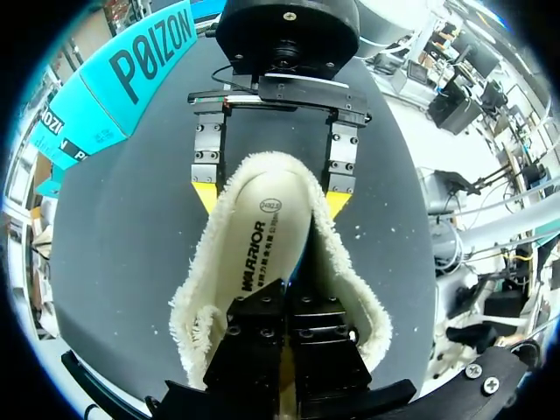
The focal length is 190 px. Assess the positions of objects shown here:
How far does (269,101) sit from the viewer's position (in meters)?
0.106

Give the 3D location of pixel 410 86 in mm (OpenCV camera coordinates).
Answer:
(1146, -1172, 1075)

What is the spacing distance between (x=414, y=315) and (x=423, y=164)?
1447mm

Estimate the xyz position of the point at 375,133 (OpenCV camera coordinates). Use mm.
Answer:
(121, -108, 208)

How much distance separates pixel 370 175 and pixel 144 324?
30.0 centimetres

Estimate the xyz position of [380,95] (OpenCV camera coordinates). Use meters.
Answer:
(0.163, -0.204, 0.238)

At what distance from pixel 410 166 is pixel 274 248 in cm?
21.2

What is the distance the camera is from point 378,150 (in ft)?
0.655

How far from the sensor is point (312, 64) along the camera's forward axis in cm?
8.6

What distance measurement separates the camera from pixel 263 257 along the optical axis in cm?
10.6

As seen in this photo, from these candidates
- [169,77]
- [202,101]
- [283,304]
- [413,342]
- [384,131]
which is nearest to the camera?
[283,304]

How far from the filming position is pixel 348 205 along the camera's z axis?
17.6 cm

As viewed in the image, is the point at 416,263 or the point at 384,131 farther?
the point at 384,131

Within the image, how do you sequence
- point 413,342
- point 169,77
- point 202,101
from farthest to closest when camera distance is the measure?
1. point 169,77
2. point 413,342
3. point 202,101

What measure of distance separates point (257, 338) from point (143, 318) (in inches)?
6.62

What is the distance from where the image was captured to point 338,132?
0.381ft

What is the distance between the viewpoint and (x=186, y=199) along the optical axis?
6.66 inches

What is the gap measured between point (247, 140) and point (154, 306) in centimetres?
20.5

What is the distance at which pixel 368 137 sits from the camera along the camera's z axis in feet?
0.669

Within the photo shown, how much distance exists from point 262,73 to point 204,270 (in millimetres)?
131

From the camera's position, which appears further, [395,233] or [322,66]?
[395,233]

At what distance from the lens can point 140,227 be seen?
15.8 centimetres

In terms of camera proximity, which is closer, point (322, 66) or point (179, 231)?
point (322, 66)
